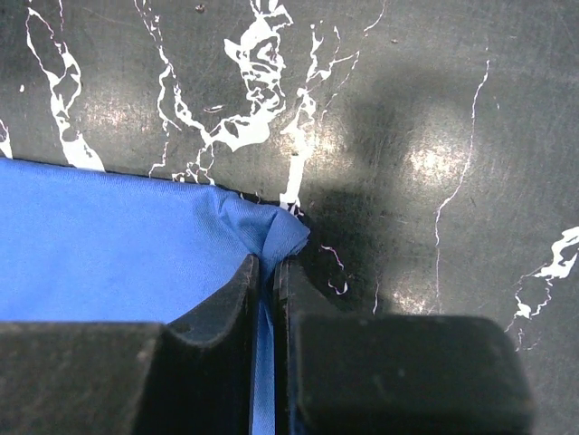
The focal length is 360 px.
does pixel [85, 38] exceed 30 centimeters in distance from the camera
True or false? False.
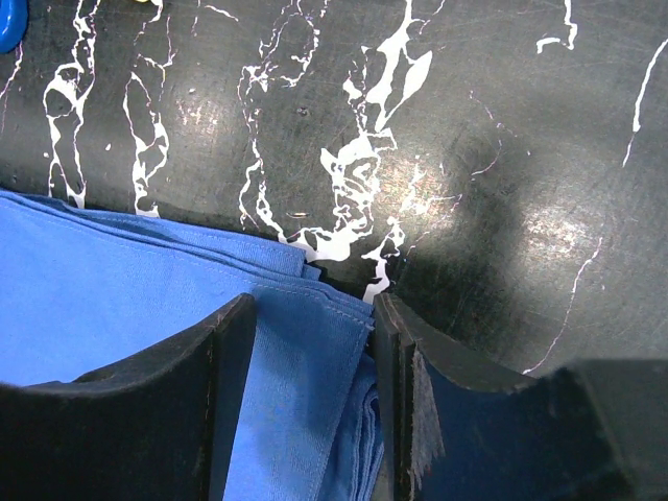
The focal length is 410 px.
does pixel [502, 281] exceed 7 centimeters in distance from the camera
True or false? True.
